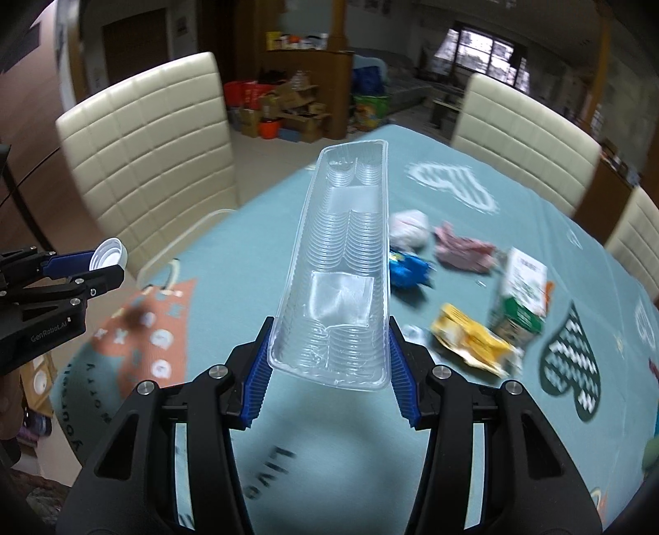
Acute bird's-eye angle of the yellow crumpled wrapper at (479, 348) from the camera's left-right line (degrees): 37
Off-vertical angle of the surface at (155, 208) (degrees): 3
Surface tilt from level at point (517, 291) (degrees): 7
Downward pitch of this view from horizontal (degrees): 52
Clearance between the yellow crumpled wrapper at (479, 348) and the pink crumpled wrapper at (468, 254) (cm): 6
